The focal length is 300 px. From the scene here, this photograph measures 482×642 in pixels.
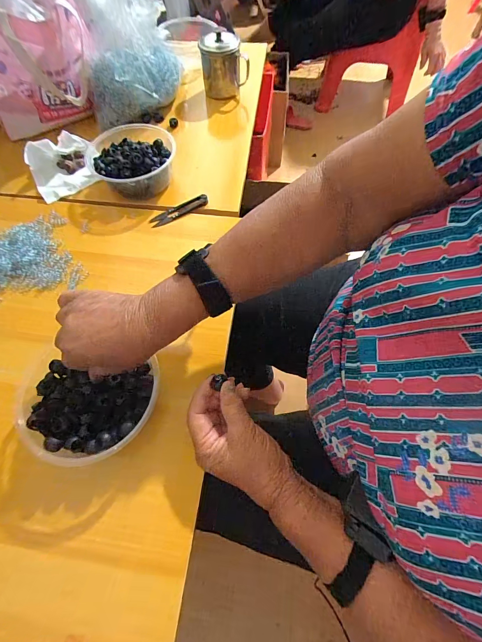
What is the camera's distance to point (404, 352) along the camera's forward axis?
216 millimetres

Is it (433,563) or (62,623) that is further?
(62,623)

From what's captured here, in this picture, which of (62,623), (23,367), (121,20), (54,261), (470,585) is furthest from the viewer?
(121,20)

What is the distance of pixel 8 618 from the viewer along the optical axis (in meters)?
0.272

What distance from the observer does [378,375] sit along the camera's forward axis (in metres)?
0.226

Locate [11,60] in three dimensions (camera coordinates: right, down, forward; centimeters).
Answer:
(-36.6, -41.5, 48.1)

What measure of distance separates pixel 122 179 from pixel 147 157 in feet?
0.200

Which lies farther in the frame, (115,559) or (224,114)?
(224,114)

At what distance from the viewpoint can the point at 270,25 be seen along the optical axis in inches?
55.48

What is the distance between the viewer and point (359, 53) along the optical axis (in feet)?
4.368

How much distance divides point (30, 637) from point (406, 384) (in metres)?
0.385

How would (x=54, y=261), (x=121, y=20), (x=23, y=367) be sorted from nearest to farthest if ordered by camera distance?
(x=23, y=367) → (x=54, y=261) → (x=121, y=20)

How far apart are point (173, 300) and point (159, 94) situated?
0.542 m

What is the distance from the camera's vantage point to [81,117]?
1.957 ft

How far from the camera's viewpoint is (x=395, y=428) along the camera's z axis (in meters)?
0.207

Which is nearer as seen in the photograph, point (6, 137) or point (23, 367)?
point (23, 367)

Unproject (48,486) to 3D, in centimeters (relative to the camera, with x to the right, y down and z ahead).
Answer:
(-20.5, 17.7, 32.2)

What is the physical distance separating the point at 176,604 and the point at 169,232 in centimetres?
45.0

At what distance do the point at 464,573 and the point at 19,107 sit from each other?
0.824 m

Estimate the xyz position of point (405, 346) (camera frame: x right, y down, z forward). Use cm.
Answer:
(11.8, 1.9, 21.6)

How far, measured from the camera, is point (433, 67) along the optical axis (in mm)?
1165

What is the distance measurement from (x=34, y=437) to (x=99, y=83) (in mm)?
608

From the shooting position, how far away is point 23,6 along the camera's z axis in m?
0.494
